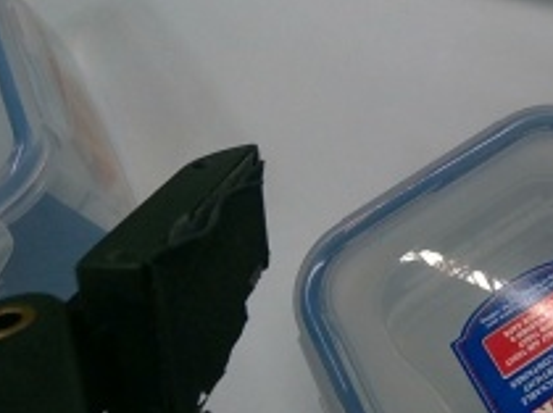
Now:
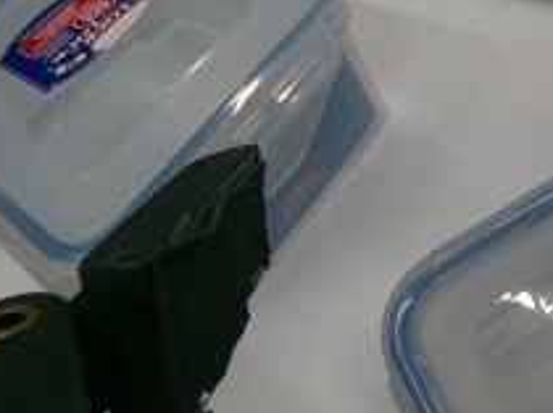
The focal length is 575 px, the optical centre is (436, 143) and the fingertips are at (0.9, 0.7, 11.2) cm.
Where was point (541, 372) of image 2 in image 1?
[436, 321]
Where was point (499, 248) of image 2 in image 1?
[405, 212]
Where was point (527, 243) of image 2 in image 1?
[432, 206]
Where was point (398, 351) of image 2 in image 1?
[308, 309]
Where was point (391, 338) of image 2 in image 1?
[301, 298]
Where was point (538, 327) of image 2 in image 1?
[436, 282]
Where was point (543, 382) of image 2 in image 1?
[438, 331]
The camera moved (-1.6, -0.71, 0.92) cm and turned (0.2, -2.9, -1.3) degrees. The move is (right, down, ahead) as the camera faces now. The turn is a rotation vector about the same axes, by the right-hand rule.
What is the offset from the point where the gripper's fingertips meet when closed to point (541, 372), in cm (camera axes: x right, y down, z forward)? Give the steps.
Same point in image 1: (436, 321)
Lens distortion: small
With the camera's turn undone = (436, 321) rotated by (-0.2, 2.9, 1.3) degrees = (461, 324)
Disparity in x = 461 - 541 = -80 px
Pixels from centre = 461 - 436 = 25 px
Depth = (focal length * move right - pixels from centre * move ahead) / disparity = (575 * (-1.6) - 25 * 0.92) / (-80) = (-920 - 23) / (-80) = -943 / (-80) = 11.8 cm
Right of the camera = (x - centre x) * depth / focal length = (541 - 436) * 11.8 / 575 = 2.2 cm
Down from the camera = (y - centre y) * depth / focal length = (372 - 143) * 11.8 / 575 = 4.7 cm
From the fingertips = (right, down, depth) - fingertips = (2.2, 4.7, 11.8) - (0.9, 0.7, 11.2) = (1.3, 4.0, 0.6) cm
Would closing now pinch that exact spot? no
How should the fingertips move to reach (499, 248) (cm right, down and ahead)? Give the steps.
Same point in image 1: (405, 212)
Lens distortion: small
With the camera's turn undone = (405, 212) rotated by (-0.2, 2.9, 1.3) degrees = (433, 214)
Disparity in x = 433 - 499 = -66 px
Pixels from centre = 433 - 436 = -3 px
Depth = (focal length * move right - pixels from centre * move ahead) / disparity = (575 * (-1.6) - (-3) * 0.92) / (-66) = (-920 - (-2.76)) / (-66) = -917.24 / (-66) = 13.9 cm
Right of the camera = (x - centre x) * depth / focal length = (499 - 436) * 13.9 / 575 = 1.5 cm
Down from the camera = (y - centre y) * depth / focal length = (248 - 143) * 13.9 / 575 = 2.5 cm
From the fingertips = (right, down, depth) - fingertips = (1.5, 2.5, 13.9) - (0.9, 0.7, 11.2) = (0.6, 1.8, 2.7) cm
Would closing now pinch that exact spot? no
